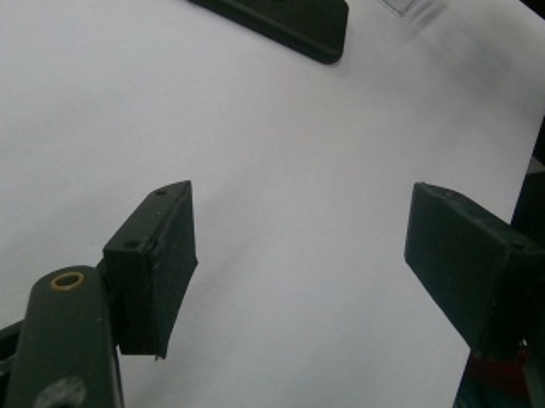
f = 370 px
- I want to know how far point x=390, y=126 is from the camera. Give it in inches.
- 9.8 inches
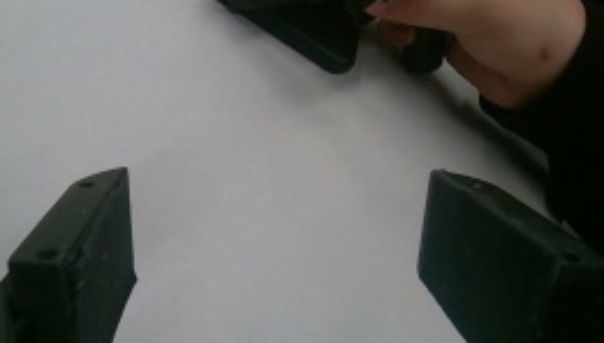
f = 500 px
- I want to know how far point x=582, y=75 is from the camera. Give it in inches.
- 11.5 inches
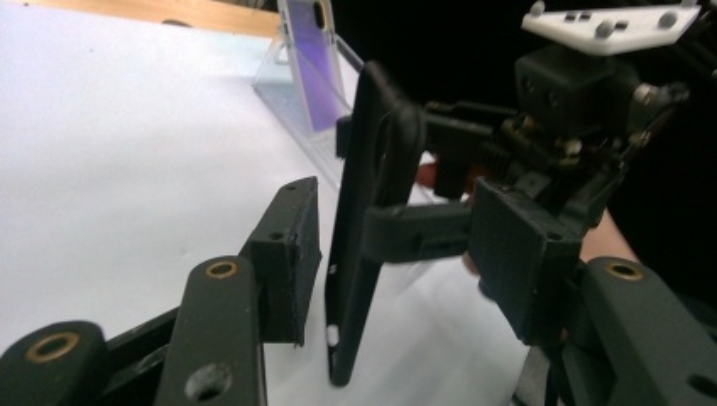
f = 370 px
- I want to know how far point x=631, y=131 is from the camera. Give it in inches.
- 6.3 inches
